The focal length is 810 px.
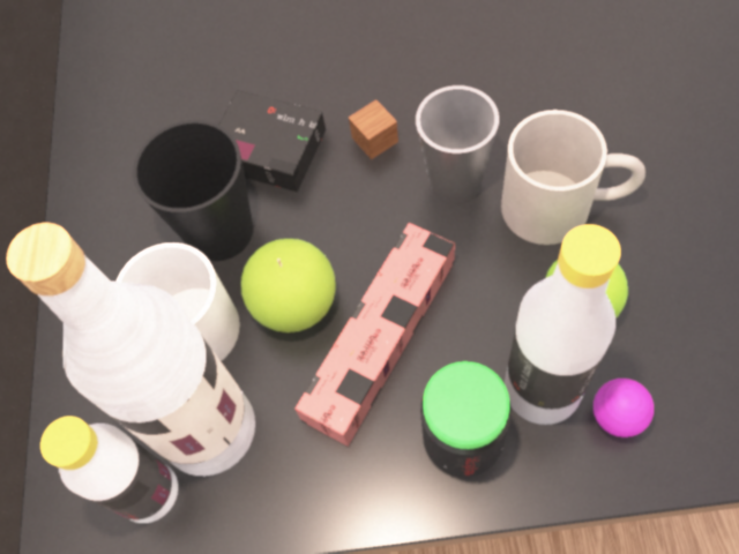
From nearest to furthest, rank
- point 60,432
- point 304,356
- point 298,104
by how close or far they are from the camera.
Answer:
point 60,432 < point 304,356 < point 298,104

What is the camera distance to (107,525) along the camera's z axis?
0.617 m

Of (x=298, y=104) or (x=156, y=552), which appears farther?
(x=298, y=104)

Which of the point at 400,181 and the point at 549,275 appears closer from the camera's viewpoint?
the point at 549,275

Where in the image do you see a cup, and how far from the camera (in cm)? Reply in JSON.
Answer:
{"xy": [456, 129], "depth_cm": 69.5}

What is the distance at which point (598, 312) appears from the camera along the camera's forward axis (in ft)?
1.558

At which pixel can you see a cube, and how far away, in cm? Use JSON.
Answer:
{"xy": [373, 129], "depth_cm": 72.0}

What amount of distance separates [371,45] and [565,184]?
24.3 cm

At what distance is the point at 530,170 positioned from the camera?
71.5cm

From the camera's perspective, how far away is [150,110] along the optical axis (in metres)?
0.790

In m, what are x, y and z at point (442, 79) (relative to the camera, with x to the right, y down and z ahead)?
(0.070, -0.190, 0.778)

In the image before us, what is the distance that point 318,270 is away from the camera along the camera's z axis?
2.069ft

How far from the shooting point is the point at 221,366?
0.554 meters

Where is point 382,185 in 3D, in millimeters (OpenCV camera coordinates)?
(12, -83, 731)

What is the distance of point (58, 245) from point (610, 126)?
0.528m

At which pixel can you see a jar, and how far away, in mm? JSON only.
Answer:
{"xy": [464, 418], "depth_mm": 535}

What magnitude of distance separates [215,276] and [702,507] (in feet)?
1.302

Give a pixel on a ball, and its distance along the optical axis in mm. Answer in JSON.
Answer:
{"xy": [624, 407], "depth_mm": 583}

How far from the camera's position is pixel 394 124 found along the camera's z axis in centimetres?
72.3

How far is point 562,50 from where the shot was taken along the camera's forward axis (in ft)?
2.563

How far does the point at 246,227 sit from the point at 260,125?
0.344 feet
